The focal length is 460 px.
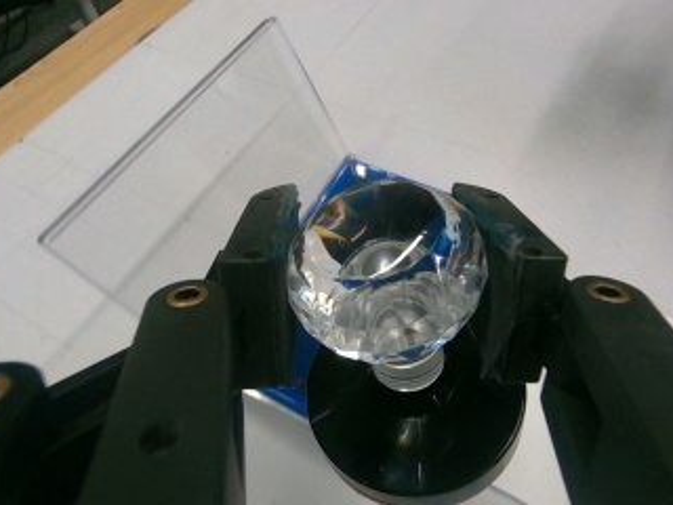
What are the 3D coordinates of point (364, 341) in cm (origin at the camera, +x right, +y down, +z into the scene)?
(0.6, 1.7, 8.8)

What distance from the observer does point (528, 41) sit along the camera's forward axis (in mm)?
325

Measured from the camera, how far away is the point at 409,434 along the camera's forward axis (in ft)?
0.340

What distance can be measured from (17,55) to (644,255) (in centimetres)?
194.0

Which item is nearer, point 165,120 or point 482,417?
point 482,417

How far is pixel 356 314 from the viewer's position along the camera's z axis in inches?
3.49

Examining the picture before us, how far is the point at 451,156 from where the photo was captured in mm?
273

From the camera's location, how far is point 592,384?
0.065 metres

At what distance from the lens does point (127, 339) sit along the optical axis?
9.06 inches

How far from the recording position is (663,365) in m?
0.060

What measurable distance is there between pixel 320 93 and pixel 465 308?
258 mm

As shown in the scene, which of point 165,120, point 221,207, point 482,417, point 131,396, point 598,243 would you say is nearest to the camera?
point 131,396

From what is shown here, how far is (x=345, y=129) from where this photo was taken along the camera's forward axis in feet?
0.964

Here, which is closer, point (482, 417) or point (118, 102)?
point (482, 417)

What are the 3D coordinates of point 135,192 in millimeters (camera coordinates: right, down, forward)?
(-76, -23, 174)

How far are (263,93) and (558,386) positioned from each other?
0.607 feet

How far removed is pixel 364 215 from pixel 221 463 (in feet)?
0.195
